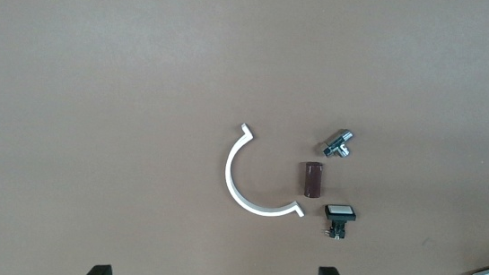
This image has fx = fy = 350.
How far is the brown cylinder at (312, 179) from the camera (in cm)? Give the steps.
True size ~ 6.4 cm
Opposite edges: (312, 197), (314, 162)
Size in pixels = sqrt((314 - 312)**2 + (197 - 162)**2) = 35 px
Distance from the camera = focal length * true size / size in pixels = 350 * 6.4 / 35 = 64.0 cm
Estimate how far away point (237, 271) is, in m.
0.70
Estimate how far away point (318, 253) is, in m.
0.68
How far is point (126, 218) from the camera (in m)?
0.69
